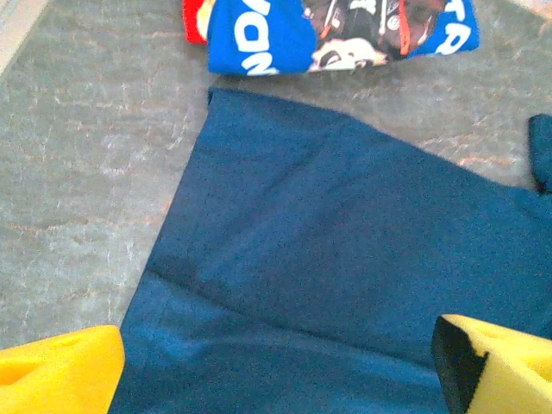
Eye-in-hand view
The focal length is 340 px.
> how far is it the spot at pixel (261,48) to the spot at pixel (60,52)
Report lengths in centimetres. Roughly is fine. Format: JSON
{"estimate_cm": 19}
> how far away is the spot at pixel (185,297) from the camera in this shot
Report lengths in centimetres. Roughly is fine. Format: JSON
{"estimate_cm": 28}
> Need depth of the spot at pixel (425,190) from the camera. Report lengths in centimetres. Roughly is fine. Format: JSON
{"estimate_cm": 36}
> Please estimate how far the spot at pixel (185,297) lies from the spot at pixel (289,291). Report lengths in centimetres. Roughly is fine. Format: JSON
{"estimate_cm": 9}
